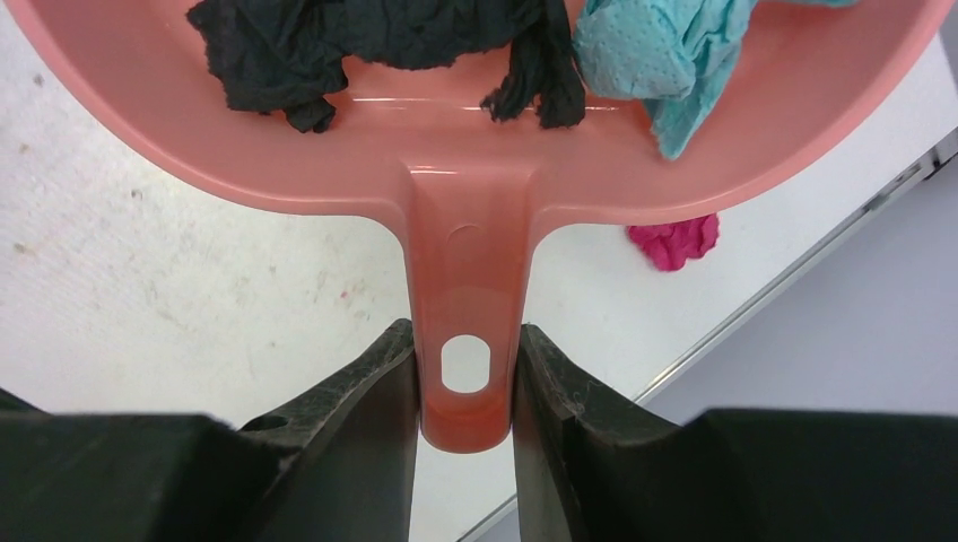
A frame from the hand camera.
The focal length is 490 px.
- I'm wondering whether the dustpan handle is less wide than 1.3 cm. Yes or no?
- No.
- How far do you reckon the dustpan handle near (467, 236) is from the pink dustpan near (470, 183)?
- About 1.1 cm.
